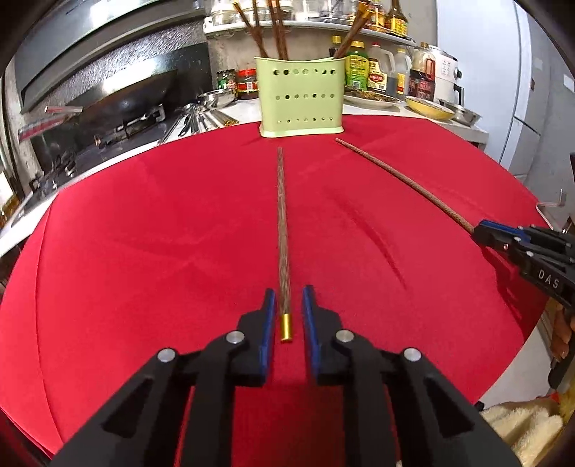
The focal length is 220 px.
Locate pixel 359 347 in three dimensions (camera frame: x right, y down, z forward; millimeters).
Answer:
(25, 36, 67)

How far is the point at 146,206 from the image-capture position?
215mm

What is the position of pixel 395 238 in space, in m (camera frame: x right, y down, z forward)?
(0.088, -0.003, 0.164)

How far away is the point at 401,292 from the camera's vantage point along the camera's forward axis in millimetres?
131

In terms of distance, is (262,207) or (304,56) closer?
(262,207)

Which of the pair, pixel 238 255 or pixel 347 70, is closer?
pixel 238 255

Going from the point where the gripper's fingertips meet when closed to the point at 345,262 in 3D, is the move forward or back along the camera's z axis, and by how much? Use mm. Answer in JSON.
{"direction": "forward", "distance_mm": 21}

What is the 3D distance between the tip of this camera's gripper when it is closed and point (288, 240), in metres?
0.052

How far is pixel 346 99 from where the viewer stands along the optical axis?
54.2 cm

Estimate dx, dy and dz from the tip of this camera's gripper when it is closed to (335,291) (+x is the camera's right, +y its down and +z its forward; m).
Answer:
(0.030, -0.003, 0.005)

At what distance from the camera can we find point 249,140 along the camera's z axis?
32.1 centimetres

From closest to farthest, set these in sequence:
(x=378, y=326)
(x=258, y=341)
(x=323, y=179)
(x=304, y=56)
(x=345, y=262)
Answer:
(x=258, y=341)
(x=378, y=326)
(x=345, y=262)
(x=323, y=179)
(x=304, y=56)

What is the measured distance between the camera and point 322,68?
252 millimetres

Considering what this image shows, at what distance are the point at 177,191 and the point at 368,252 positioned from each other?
0.689 ft

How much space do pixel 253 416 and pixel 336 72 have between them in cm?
39.8

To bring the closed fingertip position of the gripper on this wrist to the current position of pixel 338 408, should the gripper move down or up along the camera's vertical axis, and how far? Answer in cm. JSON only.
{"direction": "down", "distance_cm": 4.9}

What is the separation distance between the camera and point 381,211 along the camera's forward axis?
18.8cm

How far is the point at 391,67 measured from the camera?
0.611m

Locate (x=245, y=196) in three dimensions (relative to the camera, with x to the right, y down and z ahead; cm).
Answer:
(-4.1, -4.4, 21.1)

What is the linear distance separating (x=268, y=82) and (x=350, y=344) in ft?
1.098

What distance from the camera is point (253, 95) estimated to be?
642mm

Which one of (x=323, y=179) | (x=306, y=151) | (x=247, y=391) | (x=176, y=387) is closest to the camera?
(x=176, y=387)

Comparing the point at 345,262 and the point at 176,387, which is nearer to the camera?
the point at 176,387

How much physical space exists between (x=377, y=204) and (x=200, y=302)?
17.3 centimetres

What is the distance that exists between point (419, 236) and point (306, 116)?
0.837 feet

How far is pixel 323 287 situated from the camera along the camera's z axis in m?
0.138

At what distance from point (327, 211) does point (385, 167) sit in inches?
4.74
